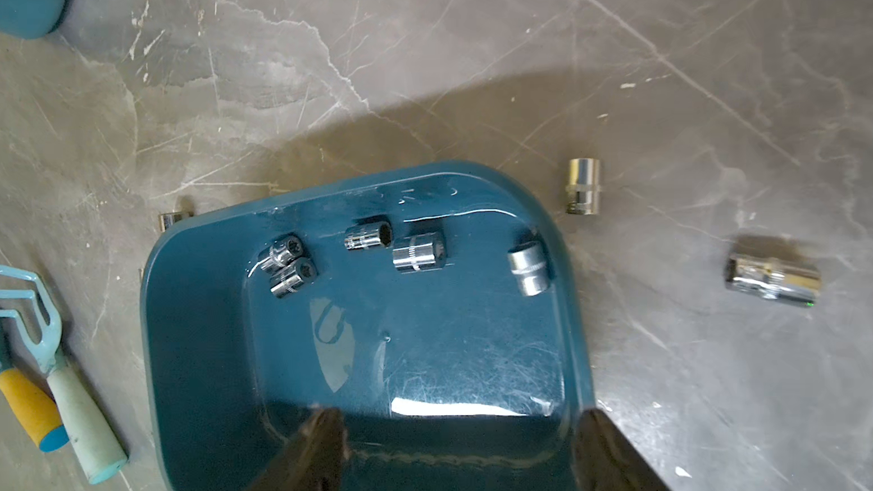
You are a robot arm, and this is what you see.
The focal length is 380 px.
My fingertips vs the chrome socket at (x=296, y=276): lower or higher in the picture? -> Lower.
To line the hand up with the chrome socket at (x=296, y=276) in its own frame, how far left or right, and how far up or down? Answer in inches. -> 3.8 inches to the left and 2.1 inches down.
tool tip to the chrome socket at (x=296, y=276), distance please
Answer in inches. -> 6.9 inches.
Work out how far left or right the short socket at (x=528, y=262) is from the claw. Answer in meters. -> 0.040 meters to the right.
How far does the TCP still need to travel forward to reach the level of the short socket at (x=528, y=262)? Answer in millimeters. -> 98 millimeters.
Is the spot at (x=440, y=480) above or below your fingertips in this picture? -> Below.
